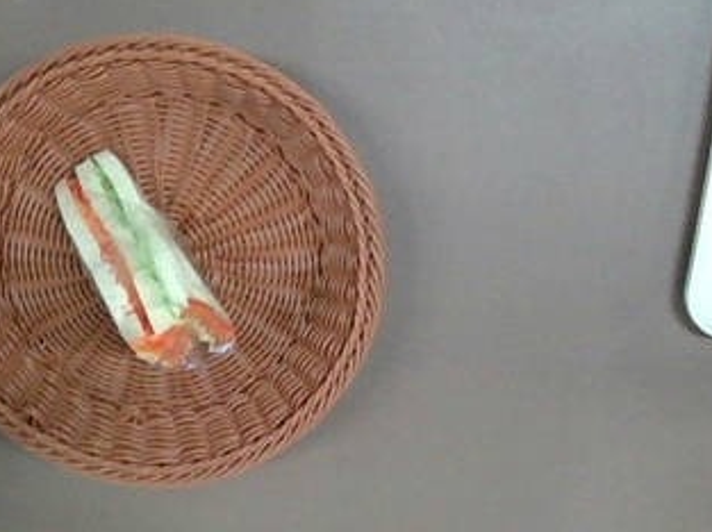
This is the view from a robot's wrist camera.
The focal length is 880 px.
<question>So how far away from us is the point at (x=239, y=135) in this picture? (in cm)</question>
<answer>57.0</answer>
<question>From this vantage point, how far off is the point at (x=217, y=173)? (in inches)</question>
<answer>22.7</answer>
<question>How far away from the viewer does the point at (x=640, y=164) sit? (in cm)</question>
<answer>63.1</answer>
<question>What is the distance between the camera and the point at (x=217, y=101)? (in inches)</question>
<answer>22.0</answer>
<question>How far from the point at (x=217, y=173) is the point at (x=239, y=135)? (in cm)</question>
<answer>3.0</answer>
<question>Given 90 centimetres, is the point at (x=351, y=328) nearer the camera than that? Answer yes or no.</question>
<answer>Yes.</answer>
